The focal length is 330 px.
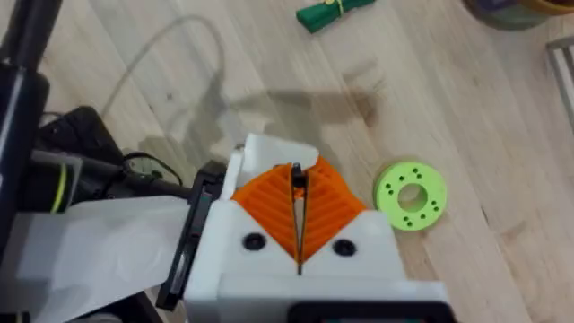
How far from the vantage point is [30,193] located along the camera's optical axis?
11.2 cm

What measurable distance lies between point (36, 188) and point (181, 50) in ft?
1.037

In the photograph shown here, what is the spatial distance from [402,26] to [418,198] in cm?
21.5

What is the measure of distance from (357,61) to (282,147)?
22.0 cm

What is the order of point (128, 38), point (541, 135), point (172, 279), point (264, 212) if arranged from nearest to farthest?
point (264, 212), point (172, 279), point (128, 38), point (541, 135)

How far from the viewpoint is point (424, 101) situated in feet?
1.347

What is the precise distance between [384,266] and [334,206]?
0.035 m

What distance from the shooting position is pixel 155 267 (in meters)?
0.199

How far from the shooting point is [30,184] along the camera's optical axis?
4.38 inches

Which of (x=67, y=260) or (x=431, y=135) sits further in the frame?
(x=431, y=135)

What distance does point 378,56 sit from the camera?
40.1cm

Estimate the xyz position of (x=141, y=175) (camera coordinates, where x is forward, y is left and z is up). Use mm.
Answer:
(243, 111, -13)

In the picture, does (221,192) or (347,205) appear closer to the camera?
(347,205)

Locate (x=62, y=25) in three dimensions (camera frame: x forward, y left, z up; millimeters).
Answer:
(387, 270, 156)

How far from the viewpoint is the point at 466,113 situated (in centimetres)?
41.4

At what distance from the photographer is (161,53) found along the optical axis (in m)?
0.393

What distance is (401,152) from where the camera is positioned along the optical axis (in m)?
0.418

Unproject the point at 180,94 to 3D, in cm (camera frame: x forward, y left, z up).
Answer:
(40.0, 13.4, 7.7)

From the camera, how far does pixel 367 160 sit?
418 millimetres

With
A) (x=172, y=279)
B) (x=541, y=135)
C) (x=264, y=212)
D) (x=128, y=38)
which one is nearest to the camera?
(x=264, y=212)

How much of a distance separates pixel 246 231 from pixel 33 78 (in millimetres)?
86

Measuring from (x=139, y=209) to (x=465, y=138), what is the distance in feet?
1.279

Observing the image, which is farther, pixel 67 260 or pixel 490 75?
pixel 490 75
